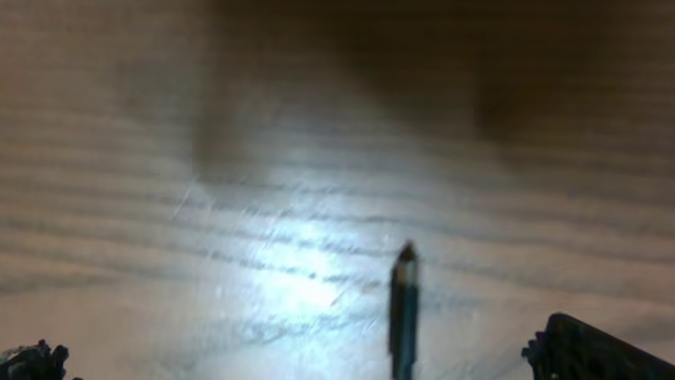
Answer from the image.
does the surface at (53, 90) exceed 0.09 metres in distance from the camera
yes
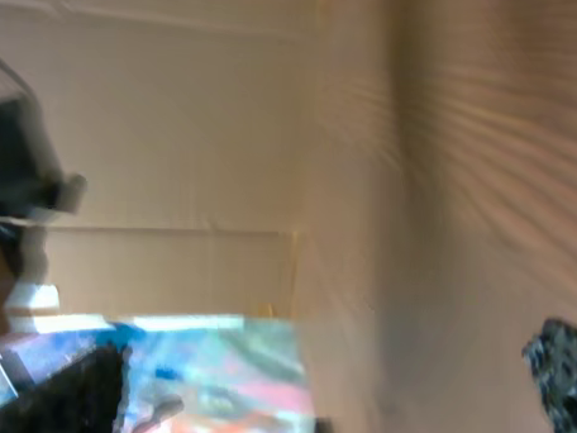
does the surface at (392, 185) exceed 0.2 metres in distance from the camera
yes
